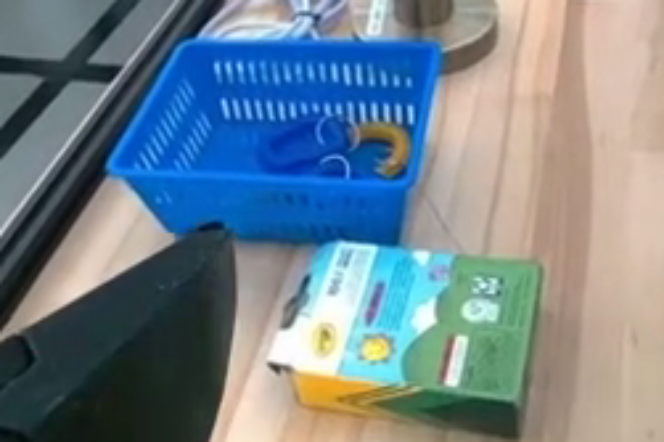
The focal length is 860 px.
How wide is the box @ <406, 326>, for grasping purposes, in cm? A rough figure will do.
7cm.

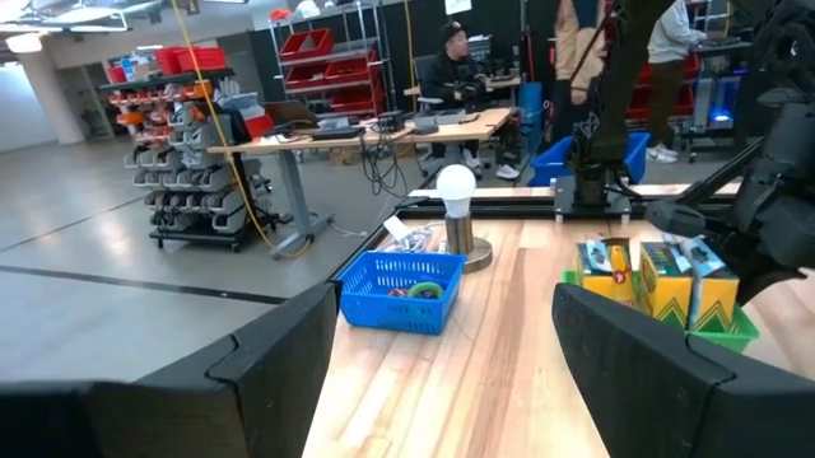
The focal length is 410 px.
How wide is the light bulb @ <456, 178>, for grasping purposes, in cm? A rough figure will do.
5cm.

